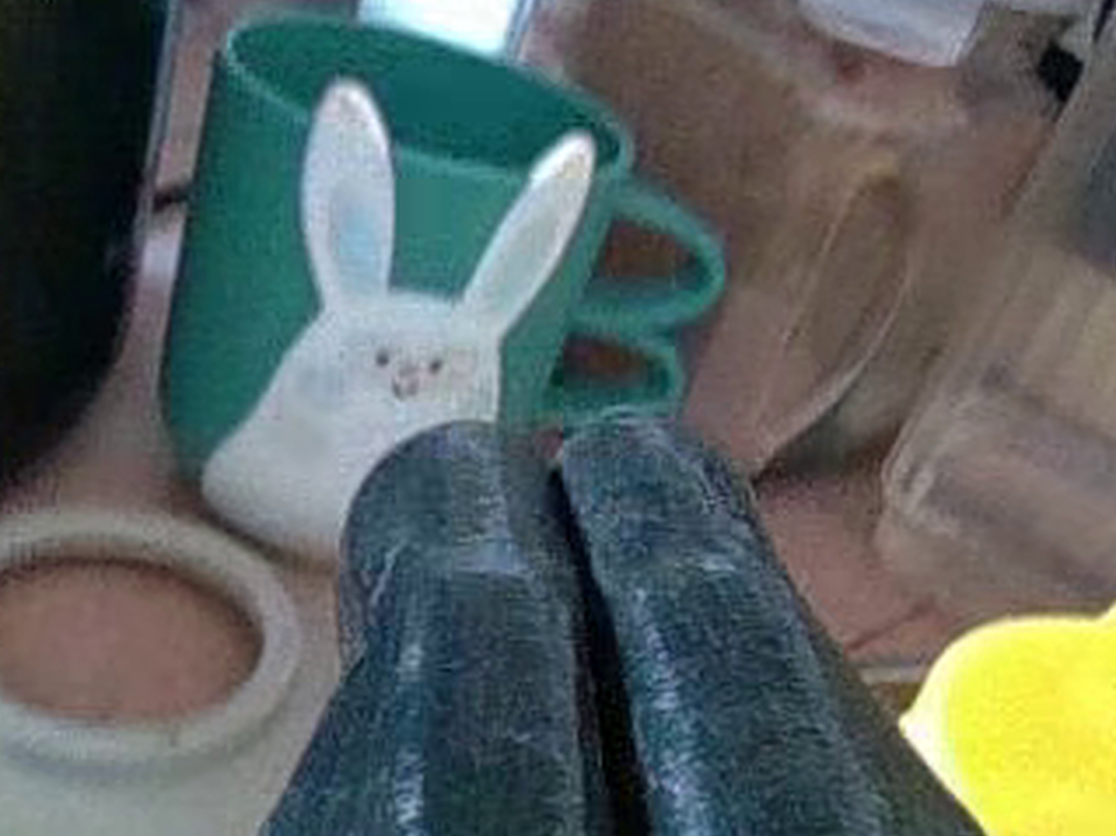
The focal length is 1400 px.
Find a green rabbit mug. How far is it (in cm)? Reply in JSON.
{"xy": [407, 201], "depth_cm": 23.8}
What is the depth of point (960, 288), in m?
0.341
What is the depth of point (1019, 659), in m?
0.236
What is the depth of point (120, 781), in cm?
22.2
